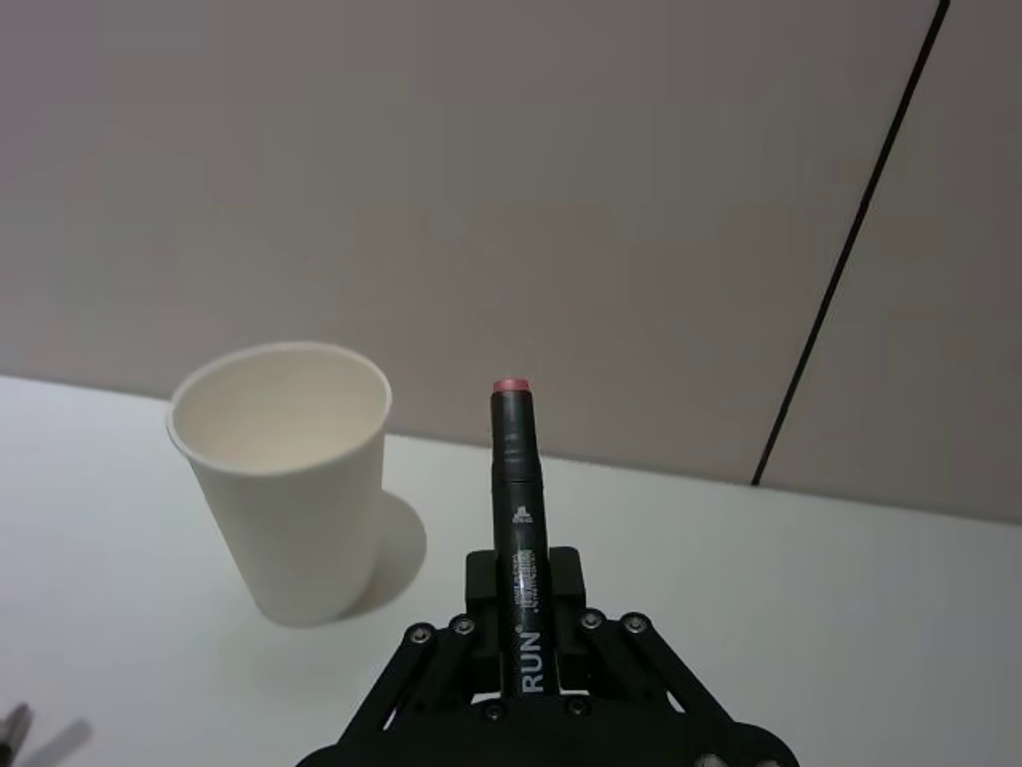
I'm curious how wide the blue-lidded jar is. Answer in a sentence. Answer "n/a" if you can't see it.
n/a

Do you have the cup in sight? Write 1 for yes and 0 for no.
1

